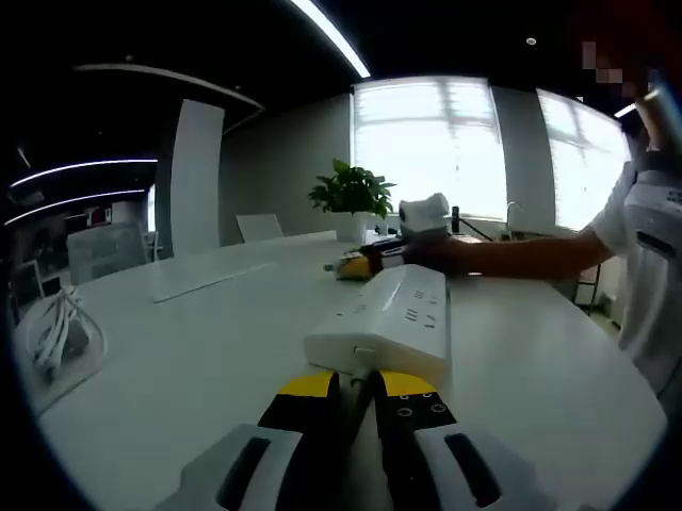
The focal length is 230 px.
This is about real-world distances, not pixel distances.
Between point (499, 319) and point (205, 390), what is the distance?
0.802 feet

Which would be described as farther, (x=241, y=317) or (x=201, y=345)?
(x=241, y=317)

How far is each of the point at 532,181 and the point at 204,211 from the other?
12.670ft

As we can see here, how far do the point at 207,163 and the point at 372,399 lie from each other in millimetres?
2847

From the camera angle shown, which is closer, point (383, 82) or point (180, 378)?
point (180, 378)

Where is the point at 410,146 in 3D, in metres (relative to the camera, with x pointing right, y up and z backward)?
(0.755, 1.513, -2.471)

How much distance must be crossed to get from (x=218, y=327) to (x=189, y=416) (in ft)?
0.35

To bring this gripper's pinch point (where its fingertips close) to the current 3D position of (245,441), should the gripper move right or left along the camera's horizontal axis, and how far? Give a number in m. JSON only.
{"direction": "left", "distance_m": 0.031}

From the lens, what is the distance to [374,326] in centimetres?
12.1

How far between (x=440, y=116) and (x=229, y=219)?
355.6cm

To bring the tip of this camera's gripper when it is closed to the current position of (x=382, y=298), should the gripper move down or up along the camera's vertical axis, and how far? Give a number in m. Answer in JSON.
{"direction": "up", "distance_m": 0.027}

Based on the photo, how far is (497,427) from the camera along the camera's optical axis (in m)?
0.07

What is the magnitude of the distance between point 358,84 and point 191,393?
3646mm

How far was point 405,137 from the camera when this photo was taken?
2.47m

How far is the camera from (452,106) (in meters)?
2.17

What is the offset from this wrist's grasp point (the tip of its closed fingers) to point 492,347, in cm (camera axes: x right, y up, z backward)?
(11.0, -1.1, -1.4)

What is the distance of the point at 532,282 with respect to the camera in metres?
0.30

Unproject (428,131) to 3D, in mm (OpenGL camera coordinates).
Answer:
(989, 1711, -2353)

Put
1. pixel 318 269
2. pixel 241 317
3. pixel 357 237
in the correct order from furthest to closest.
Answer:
pixel 357 237
pixel 318 269
pixel 241 317

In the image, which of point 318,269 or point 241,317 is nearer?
point 241,317

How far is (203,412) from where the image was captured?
0.08 meters

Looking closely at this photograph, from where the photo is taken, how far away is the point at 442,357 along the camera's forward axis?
0.10 meters

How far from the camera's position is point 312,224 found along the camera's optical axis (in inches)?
117.81

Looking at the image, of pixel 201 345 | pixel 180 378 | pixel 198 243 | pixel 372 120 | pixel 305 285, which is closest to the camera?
pixel 180 378

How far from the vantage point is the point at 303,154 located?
2.87 meters

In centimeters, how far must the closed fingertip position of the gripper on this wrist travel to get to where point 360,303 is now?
4.4

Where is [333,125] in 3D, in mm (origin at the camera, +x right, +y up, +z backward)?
(-243, 1964, -2675)
